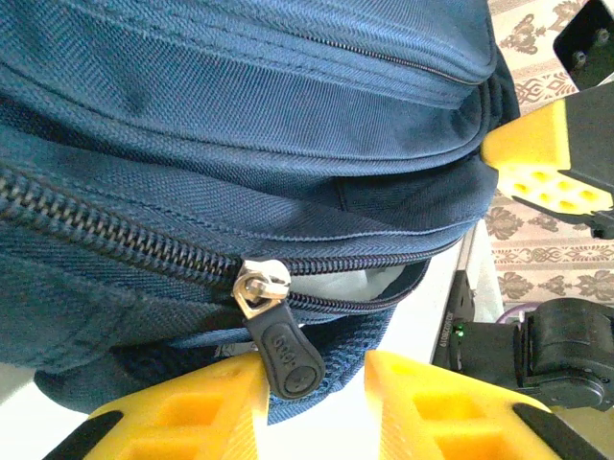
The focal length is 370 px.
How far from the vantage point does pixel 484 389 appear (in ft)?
0.227

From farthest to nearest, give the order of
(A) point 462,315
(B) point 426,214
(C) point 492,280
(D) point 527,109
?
(C) point 492,280 > (D) point 527,109 > (A) point 462,315 > (B) point 426,214

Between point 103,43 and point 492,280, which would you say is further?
point 492,280

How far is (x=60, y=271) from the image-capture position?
62mm

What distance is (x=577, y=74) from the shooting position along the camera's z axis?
224 mm

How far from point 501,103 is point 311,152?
0.490 feet

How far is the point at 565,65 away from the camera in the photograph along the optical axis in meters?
0.230

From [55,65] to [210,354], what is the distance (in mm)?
71

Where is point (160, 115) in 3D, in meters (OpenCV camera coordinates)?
(-0.032, -0.025, 0.080)

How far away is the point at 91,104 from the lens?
7.2 cm

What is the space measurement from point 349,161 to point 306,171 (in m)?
0.016

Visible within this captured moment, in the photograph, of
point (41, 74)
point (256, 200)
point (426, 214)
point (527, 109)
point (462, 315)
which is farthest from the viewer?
point (527, 109)

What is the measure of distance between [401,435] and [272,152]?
70 millimetres

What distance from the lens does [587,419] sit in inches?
12.34

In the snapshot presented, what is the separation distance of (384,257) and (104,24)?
0.085 meters

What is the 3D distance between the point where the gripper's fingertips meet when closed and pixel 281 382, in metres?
0.017

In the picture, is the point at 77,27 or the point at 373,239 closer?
the point at 77,27

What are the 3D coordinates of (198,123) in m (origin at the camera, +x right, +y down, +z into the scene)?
(-0.026, -0.024, 0.085)

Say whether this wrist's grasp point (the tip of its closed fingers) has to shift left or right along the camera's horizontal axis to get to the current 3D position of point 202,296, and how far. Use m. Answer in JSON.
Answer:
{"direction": "left", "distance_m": 0.024}

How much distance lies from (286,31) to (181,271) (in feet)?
0.206

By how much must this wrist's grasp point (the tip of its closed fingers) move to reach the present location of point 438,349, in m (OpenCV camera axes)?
(0.126, 0.083, 0.275)

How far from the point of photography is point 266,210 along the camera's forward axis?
0.090 meters

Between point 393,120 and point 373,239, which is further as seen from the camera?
point 393,120

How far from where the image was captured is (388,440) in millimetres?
71

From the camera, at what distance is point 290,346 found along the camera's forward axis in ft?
0.257

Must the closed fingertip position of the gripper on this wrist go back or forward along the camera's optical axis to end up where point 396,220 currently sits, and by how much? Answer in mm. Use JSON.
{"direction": "forward", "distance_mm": 31}

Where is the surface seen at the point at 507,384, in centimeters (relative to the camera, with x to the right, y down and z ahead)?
(17.7, 13.8, 33.2)
